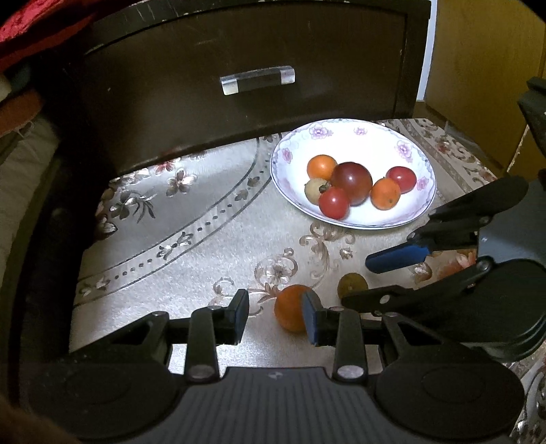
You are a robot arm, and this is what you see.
Depth estimate for the cream embroidered tablecloth seen at (191, 218), please.
A: 0.415 m
B: 0.260 m
C: 0.663 m
=> B
The surface at (172, 67) and the white flowered bowl seen at (402, 150): which one is nearer to the camera?
A: the surface at (172, 67)
B: the white flowered bowl seen at (402, 150)
=> A
How far away from the viewer does the surface at (233, 40) sit?
A: 0.220 m
B: 0.625 m
C: 0.371 m
=> A
What's the depth to the surface at (113, 268)?
A: 0.105 m
B: 0.225 m
=> B
Along the viewing direction, how far away is the surface at (199, 63)?
A: 0.458 m
B: 0.231 m
C: 0.907 m
D: 1.796 m
=> B
Could you work out the distance between the surface at (233, 40) and the surface at (347, 285)?
A: 0.056 m
B: 0.163 m
C: 0.096 m
D: 0.278 m
=> D
Which would the camera see as farther away: the surface at (347, 285) or the surface at (223, 164)?
A: the surface at (347, 285)
B: the surface at (223, 164)
=> B
